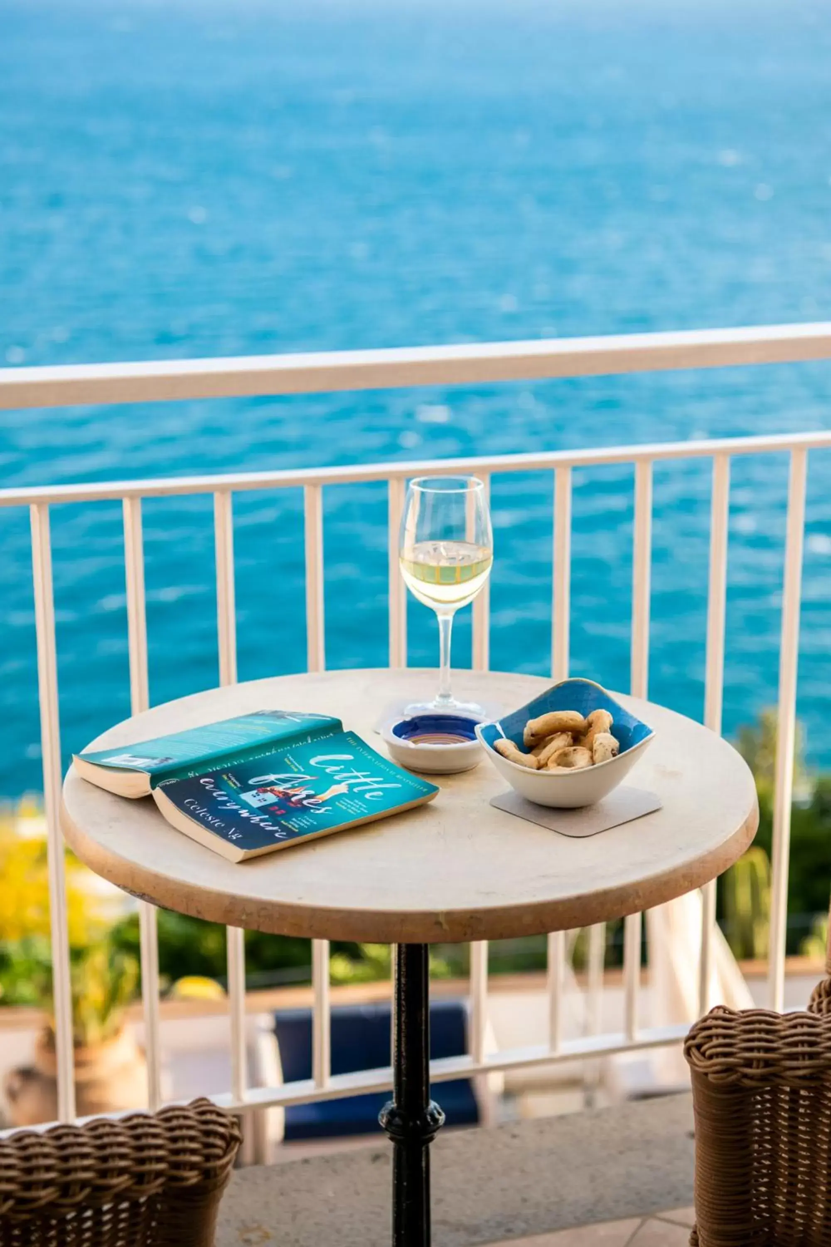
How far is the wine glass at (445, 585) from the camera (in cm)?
276.3
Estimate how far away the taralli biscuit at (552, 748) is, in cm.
267.7
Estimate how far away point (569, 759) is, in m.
2.65
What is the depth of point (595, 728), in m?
2.69
